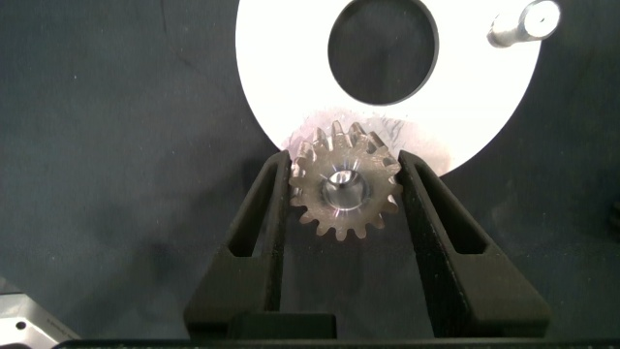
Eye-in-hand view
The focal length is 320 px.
1. Along the viewing direction, how far away is the bare carrier pin at pixel (524, 23)?
Around 0.111 meters
2. What depth does the camera see the point at (324, 99) at?
Around 0.150 meters
3. Does the camera see the point at (192, 271) from a shorter distance than the white disc at pixel (290, 87)? True or false?
False
4. How far into the scene is the point at (77, 167), counting from the camera?
Around 0.182 meters
5. depth of the point at (523, 311)
Around 0.063 meters
